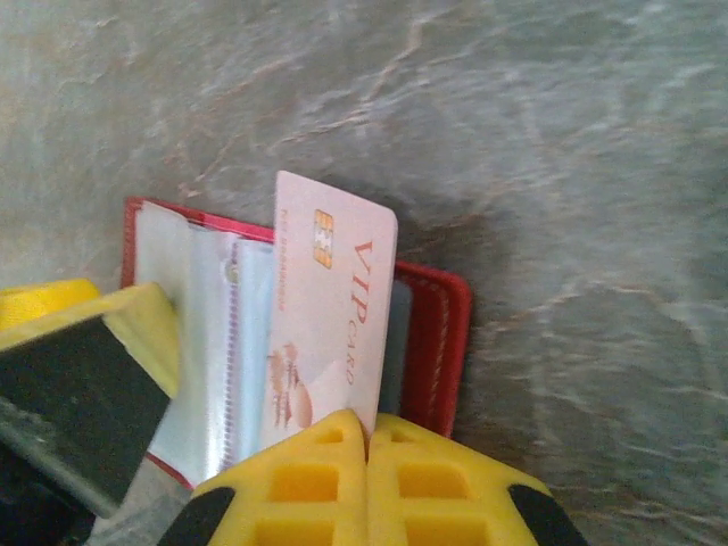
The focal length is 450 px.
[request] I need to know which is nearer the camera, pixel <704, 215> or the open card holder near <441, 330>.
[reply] Pixel <704, 215>.
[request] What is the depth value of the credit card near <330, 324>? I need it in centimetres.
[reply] 9.7cm.
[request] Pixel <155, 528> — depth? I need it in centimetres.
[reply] 21.1cm.
